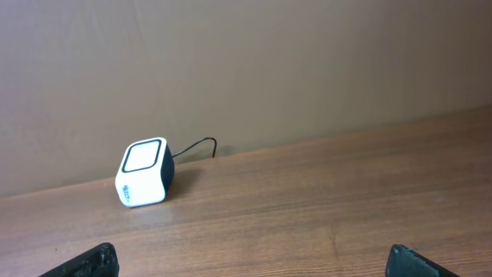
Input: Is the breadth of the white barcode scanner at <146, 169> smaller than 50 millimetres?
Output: No.
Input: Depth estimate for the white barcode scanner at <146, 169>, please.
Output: 508 millimetres.
